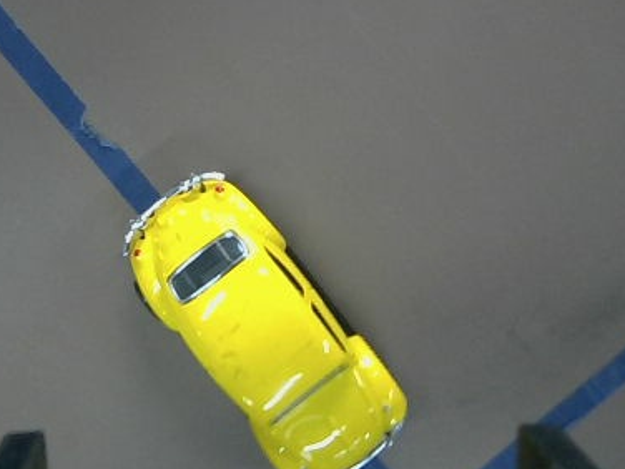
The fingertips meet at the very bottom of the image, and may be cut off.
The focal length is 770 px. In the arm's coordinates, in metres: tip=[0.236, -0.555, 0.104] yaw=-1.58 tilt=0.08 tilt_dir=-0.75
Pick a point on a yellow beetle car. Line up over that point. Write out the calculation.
Yellow beetle car: pixel (218, 275)
Spot straight below the gripper: (248, 355)
Error right in the picture ≈ -0.008 m
Error up in the picture ≈ 0.024 m
Picture right, in the arm's axes = (cos(yaw), sin(yaw)) = (cos(-1.58), sin(-1.58)) = (-0.009, -1.000)
Picture up, in the arm's axes = (-sin(yaw), cos(yaw)) = (1.000, -0.009)
Move = error right × picture right + error up × picture up = -0.008 × (-0.009, -1.000) + 0.024 × (1.000, -0.009) = (0.024, 0.008) m
Target = tip + move = (0.236, -0.555) + (0.024, 0.008) = (0.260, -0.547) m
Distance to move = √(0.024² + 0.008²) = 0.025 m
Lined up to begin with (within 0.02 m)? 0.025 ≥ 0.02, so no
